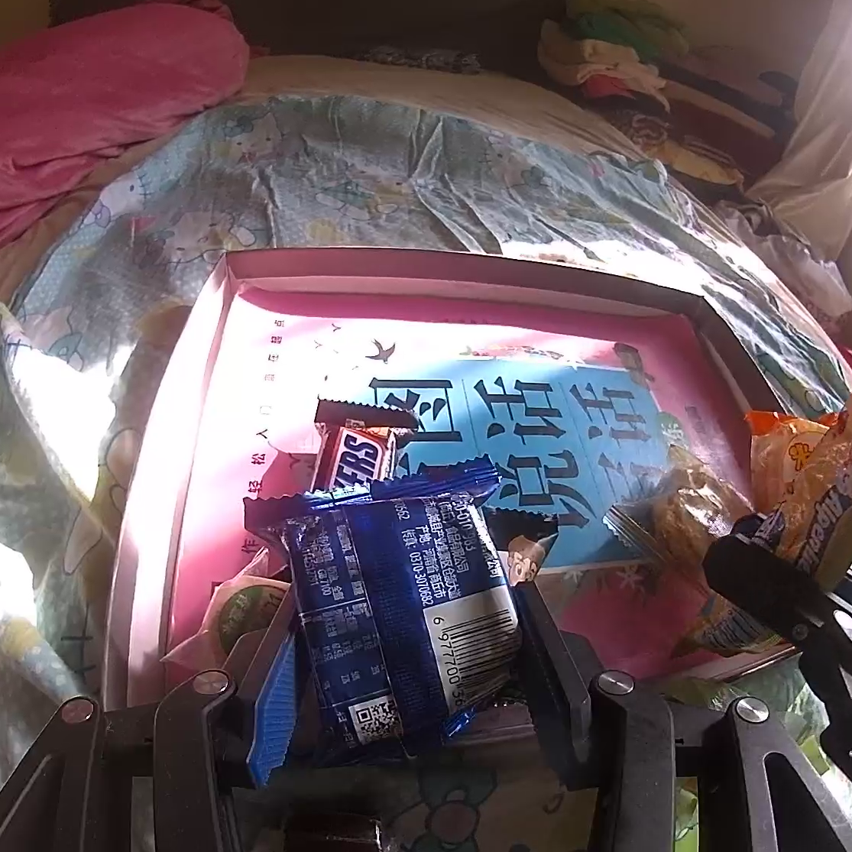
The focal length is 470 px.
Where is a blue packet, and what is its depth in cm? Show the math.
Pixel: (404, 600)
Endpoints: (301, 632), (510, 595)
Size in the image = sqrt((510 - 301)**2 + (632 - 595)**2) = 212 px
True size ~ 4.7 cm
Depth = focal length * true size / size in the image = 470 * 4.7 / 212 = 10.4 cm
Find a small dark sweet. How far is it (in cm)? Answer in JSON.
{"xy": [336, 849], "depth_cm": 9.4}
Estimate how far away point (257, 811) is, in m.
0.106
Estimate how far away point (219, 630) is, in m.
0.118
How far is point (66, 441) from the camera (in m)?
0.148
